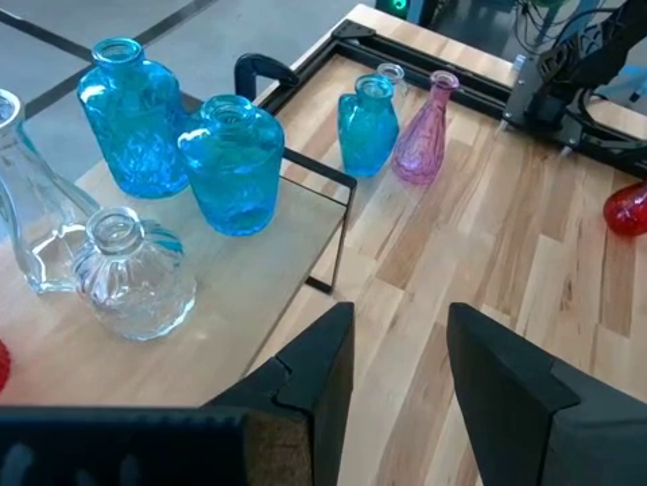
### Suppose I rotate this shot 90° clockwise to make it portrait. Will the red vase @ (632, 204) sit higher or lower in the frame than the blue vase @ (130, 87)?
lower

### Suppose this picture is shown in an ordinary, unmirrored preview. Does the blue vase @ (130, 87) appear on the left or right side of the small teal vase @ (232, 142)?
left

### To stack the slim pink vase @ (417, 155) on top of the small teal vase @ (232, 142), which way across the picture must the slim pink vase @ (417, 155) be moved, left or right?
left

### If this image were rotated a full 360 degrees, on which side of the slim pink vase @ (417, 155) would the red vase @ (632, 204) be, left or right?
right

